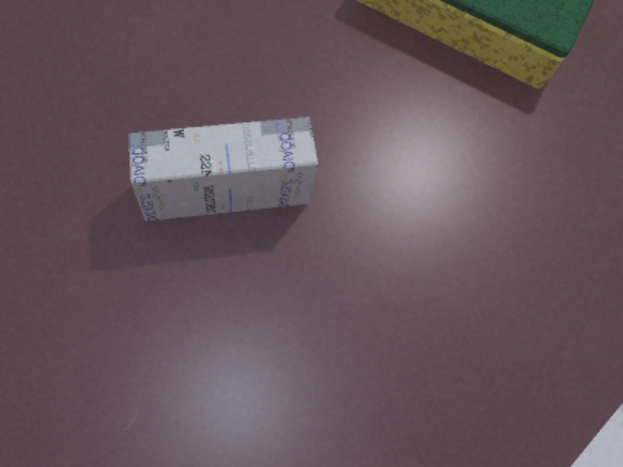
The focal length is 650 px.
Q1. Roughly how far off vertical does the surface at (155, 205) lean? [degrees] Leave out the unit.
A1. 0

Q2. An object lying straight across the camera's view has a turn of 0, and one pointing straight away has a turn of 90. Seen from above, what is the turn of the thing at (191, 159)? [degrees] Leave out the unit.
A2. 9

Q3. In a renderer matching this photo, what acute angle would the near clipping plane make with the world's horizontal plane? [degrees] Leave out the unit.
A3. 21

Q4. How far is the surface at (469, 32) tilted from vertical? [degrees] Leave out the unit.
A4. 0

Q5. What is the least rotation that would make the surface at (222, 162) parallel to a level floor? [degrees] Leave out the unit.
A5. 0

